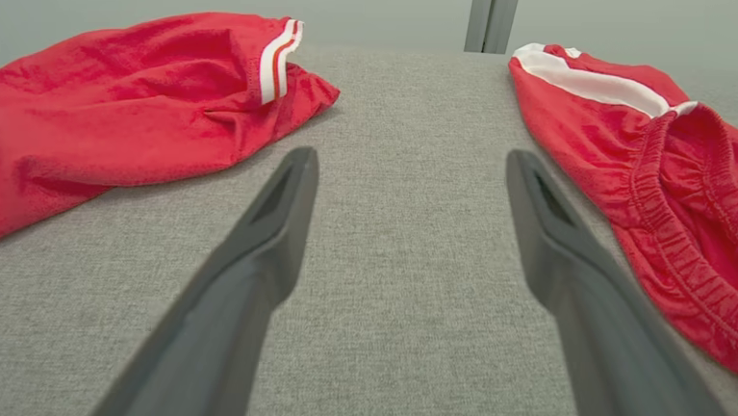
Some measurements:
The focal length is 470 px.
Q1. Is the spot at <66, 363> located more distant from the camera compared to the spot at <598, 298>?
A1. yep

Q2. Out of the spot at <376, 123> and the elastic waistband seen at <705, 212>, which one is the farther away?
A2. the spot at <376, 123>

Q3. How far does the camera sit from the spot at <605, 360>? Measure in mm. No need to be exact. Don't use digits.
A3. sixty-five millimetres

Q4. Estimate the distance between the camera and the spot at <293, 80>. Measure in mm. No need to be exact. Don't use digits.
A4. three hundred thirty millimetres

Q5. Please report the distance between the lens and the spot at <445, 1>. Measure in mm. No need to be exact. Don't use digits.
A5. seven hundred twelve millimetres

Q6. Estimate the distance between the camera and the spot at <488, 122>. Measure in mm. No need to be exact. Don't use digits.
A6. three hundred forty-four millimetres

